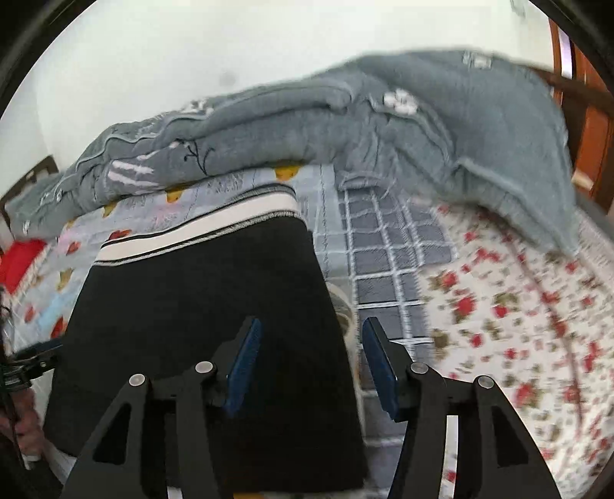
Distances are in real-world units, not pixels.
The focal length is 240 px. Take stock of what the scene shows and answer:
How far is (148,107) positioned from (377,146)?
75.5cm

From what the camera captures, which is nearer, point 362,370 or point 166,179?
point 362,370

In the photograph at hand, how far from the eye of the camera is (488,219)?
0.950 ft

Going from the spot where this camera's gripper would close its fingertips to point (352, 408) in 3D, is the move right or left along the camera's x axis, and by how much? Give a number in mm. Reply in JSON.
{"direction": "right", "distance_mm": 22}

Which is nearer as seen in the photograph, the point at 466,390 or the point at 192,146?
the point at 466,390

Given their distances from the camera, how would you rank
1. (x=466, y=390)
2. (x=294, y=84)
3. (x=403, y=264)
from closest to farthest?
(x=466, y=390) → (x=403, y=264) → (x=294, y=84)

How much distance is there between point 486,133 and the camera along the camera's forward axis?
0.725 ft

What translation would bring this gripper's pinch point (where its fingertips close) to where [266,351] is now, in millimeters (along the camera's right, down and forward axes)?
(-29, 20, 10)

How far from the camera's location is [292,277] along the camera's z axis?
172mm

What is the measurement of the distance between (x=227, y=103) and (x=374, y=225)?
330 mm

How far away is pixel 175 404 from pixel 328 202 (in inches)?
12.68

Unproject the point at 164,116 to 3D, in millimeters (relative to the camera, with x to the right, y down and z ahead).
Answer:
(-385, -379, 444)

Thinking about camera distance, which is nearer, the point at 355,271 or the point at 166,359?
the point at 166,359

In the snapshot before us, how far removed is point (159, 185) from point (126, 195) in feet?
0.48

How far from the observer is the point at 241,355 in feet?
0.28

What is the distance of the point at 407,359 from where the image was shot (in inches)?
3.29

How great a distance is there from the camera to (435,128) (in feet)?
0.96

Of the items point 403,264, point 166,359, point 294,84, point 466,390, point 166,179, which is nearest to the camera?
point 466,390

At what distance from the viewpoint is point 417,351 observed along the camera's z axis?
0.16 metres

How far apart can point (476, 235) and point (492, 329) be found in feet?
0.51

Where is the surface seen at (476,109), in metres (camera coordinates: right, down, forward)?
(0.239, -0.220, 0.227)

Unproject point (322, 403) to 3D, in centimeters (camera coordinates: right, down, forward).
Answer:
(0.6, 8.0, 11.6)

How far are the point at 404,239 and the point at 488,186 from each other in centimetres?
14.0

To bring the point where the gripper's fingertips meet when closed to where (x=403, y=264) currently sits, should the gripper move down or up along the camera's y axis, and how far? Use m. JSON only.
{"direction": "up", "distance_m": 0.033}

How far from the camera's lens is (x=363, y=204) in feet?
1.06

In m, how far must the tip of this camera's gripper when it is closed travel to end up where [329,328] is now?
0.02

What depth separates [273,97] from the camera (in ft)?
1.00
